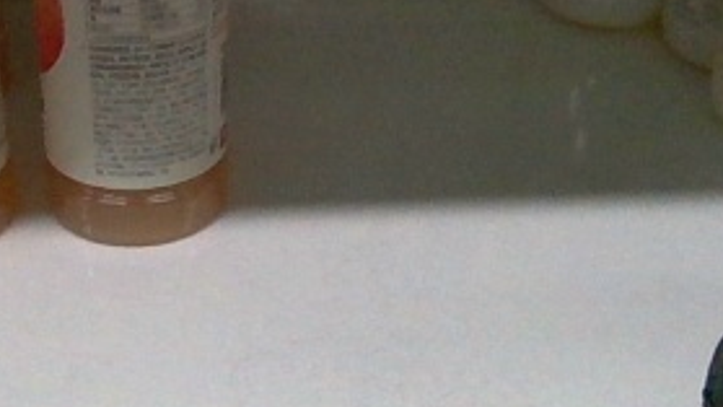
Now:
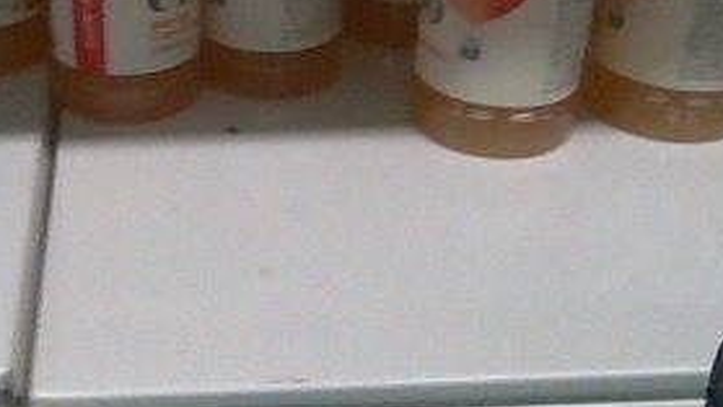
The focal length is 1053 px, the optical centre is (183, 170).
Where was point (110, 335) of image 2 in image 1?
out of view
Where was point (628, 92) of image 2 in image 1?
[67, 185]
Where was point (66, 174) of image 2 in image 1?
out of view
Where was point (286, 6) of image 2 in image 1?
out of view
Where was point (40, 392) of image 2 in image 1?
out of view
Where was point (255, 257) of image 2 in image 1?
out of view
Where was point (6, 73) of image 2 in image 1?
out of view
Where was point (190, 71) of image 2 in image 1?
out of view
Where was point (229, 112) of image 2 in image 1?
out of view
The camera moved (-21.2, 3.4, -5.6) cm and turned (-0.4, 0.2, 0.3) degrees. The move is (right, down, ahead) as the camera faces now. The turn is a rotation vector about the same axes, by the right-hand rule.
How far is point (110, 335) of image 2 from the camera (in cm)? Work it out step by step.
Same point in image 1: out of view, so can't triangulate
Estimated depth ≈ 31.5 cm
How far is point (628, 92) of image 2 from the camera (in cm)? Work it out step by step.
Same point in image 1: (67, 185)
Lens distortion: small
Corrected for the turn = (67, 185) rotated by (0.4, -0.2, -0.3) degrees = (63, 178)
Parallax in x = 63 − 628 = -565 px
Pixels from centre = 63 − 183 = -120 px
Depth = (focal length × move right − pixels from centre × move ahead) / parallax = (1053 × (-21.2) − (-120) × (-5.6)) / (-565) = (-22323.6 − 672) / (-565) = -22995.6 / (-565) = 40.7 cm
